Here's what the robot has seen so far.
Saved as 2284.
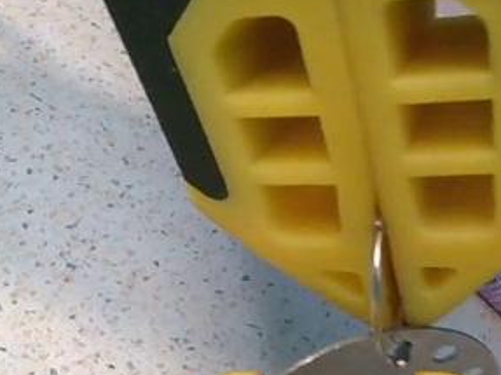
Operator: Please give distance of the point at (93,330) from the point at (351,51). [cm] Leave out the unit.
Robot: 21.7
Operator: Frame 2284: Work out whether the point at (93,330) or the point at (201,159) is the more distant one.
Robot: point at (93,330)
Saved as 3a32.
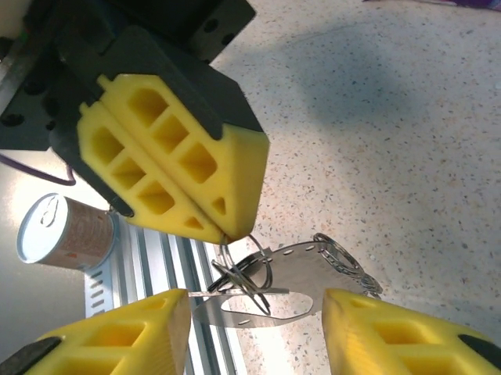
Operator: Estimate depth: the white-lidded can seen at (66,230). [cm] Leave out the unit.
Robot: 29.6
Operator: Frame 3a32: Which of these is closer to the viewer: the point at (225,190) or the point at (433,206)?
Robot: point at (225,190)
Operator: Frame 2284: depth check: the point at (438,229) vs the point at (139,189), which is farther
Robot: point at (139,189)
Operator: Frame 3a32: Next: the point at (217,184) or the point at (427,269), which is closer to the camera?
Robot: point at (217,184)
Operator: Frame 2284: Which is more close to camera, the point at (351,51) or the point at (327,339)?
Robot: point at (351,51)
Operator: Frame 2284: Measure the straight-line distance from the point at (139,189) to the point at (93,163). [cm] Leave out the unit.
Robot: 2.4
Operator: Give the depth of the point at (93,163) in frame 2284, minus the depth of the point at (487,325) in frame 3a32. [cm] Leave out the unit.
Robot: 13.1
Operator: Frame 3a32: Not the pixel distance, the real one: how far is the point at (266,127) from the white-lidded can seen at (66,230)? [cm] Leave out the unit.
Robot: 22.4
